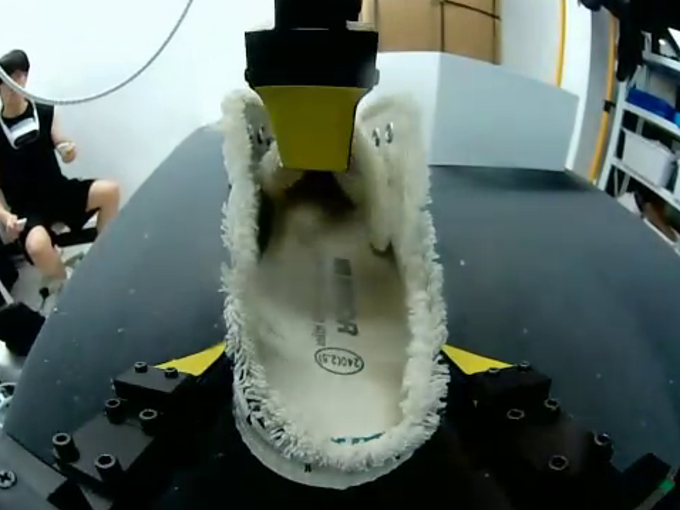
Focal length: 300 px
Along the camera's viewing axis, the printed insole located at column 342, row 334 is 4.3 inches out.
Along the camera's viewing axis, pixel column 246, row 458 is 3.5 inches out.
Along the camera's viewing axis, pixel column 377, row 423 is 3.0 inches out.
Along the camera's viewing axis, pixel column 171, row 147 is 53.4 inches out.
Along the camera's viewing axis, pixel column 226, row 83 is 48.4 inches out.
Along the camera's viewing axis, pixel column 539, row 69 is 40.7 inches out.
